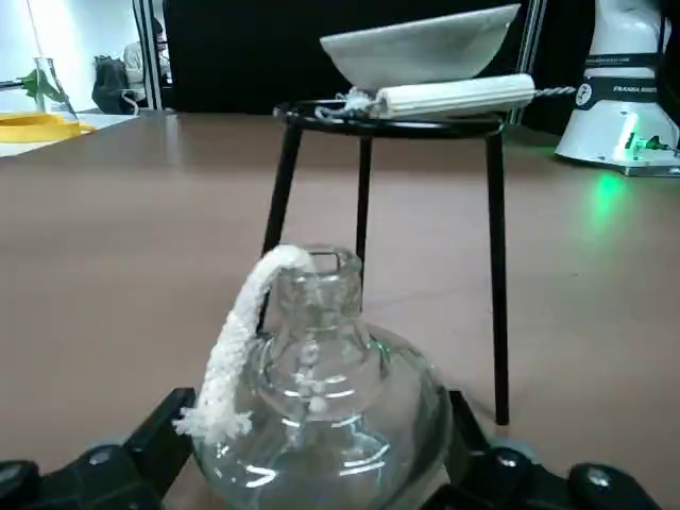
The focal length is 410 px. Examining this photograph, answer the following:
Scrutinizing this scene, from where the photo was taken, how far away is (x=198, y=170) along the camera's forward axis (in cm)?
59.0

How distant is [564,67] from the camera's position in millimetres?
1120

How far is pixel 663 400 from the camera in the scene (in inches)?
7.85

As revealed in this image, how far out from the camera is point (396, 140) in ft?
3.025

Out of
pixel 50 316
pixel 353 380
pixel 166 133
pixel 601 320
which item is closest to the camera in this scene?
pixel 353 380

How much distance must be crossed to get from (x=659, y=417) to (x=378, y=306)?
0.498 ft

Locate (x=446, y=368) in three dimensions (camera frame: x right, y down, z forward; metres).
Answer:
(0.055, 0.056, 0.214)

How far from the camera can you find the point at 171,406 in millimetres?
123

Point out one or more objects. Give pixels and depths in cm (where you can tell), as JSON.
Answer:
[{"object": "clay triangle", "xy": [456, 94], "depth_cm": 12.9}, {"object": "white crucible", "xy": [420, 48], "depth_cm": 12.1}, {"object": "clear glass alcohol lamp", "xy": [318, 415]}, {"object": "black tripod", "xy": [497, 266], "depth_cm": 15.7}]

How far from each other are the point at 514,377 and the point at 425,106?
15.1 cm

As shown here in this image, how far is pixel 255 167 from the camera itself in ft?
2.057

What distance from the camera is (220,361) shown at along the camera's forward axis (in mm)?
119

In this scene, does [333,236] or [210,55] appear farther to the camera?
[210,55]

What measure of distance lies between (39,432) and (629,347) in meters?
0.300

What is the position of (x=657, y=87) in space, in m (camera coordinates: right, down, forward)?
(0.531, -0.292, 0.689)

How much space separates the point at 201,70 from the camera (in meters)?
1.220

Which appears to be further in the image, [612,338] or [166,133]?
[166,133]

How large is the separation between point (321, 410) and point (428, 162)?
66.0 centimetres
